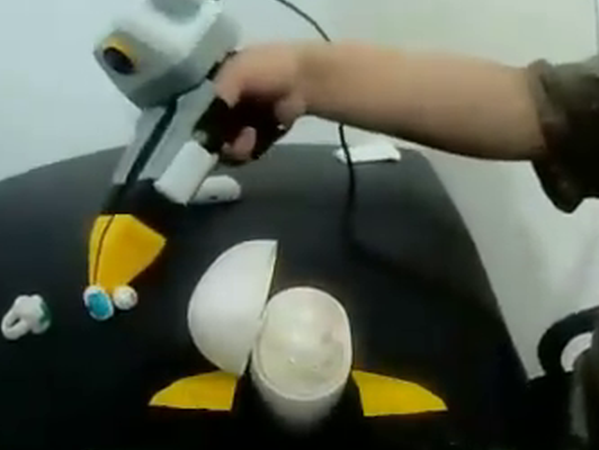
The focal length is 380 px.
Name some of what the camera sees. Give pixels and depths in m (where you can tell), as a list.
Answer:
- white earphone (24, 317): 0.146 m
- black cable (351, 177)

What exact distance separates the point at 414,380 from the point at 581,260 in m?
0.790

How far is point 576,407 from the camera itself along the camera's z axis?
10.31 inches

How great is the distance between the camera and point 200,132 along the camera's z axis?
0.630ft

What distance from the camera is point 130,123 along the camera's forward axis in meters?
0.838

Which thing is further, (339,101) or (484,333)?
(339,101)

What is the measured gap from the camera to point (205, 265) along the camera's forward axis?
23.3 centimetres

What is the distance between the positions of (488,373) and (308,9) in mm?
707

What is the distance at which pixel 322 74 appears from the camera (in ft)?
0.785

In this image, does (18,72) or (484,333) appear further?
(18,72)

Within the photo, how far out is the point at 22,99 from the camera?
20.74 inches

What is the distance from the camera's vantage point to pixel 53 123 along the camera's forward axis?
0.613 metres

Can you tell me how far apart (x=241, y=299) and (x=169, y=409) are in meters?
0.035

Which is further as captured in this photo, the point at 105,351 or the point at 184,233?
the point at 184,233

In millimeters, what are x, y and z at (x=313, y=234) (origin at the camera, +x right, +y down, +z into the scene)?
(11, 7, 282)

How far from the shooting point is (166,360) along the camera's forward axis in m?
0.145

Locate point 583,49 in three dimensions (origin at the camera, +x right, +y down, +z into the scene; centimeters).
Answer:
(59.0, -34.7, 55.9)

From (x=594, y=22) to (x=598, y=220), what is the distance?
42.5 cm
